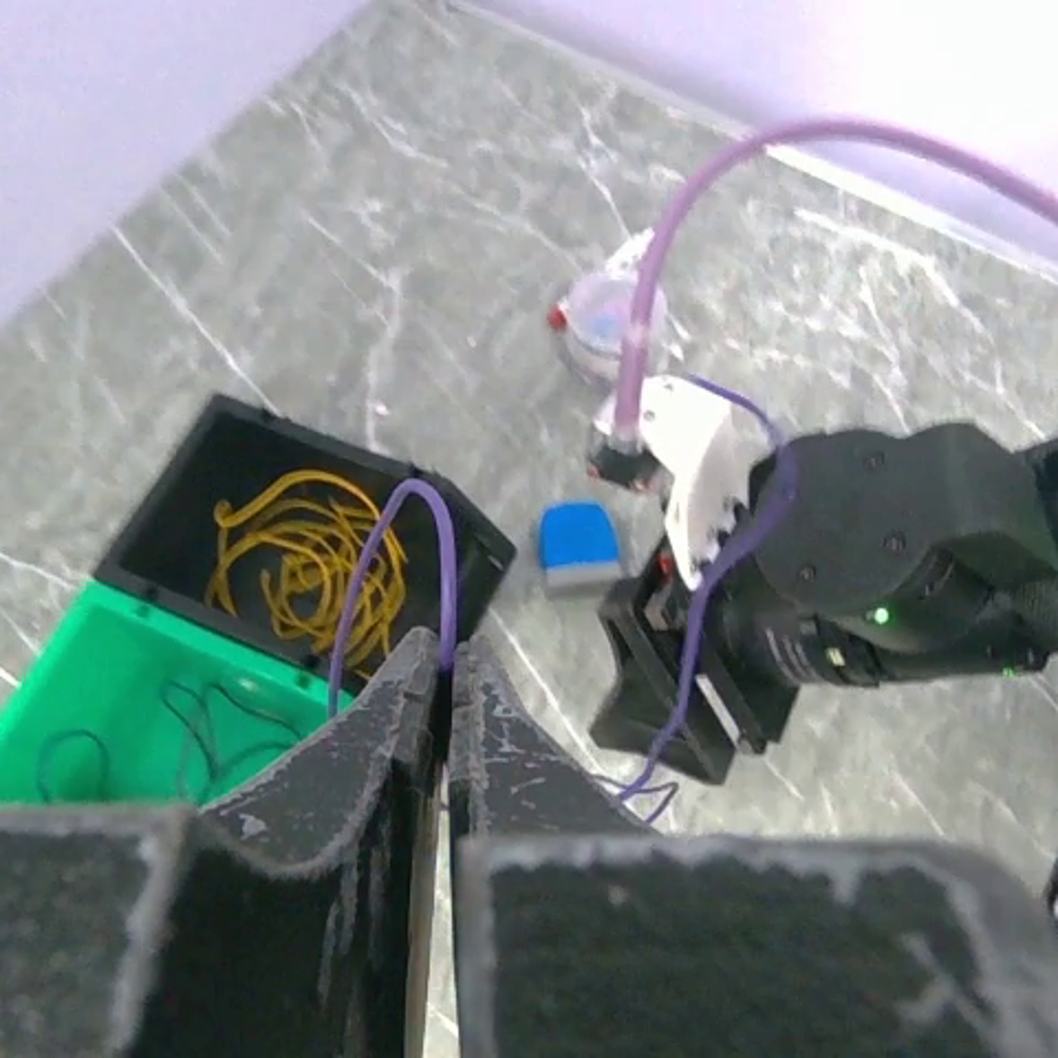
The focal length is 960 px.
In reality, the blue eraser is 4.4 centimeters wide.
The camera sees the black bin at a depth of 52.1 centimeters.
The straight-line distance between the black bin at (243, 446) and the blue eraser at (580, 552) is 19.5 centimeters.
